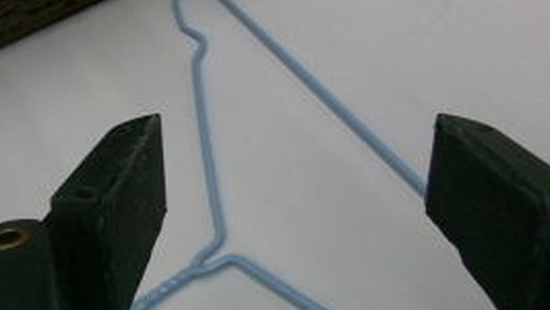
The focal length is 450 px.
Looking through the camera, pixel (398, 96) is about 263 millimetres away.
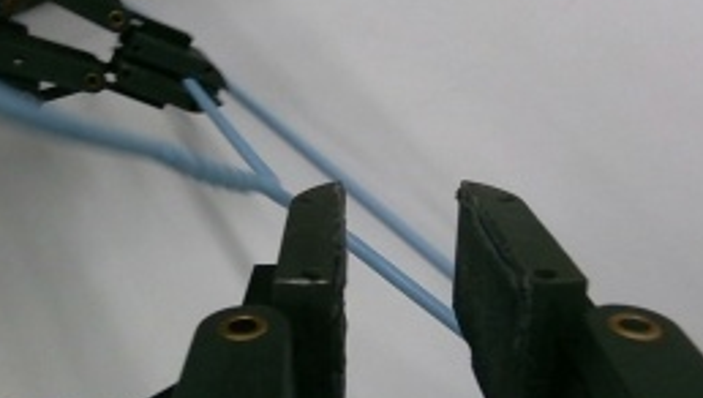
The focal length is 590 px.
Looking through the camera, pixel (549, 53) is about 286 millimetres away.
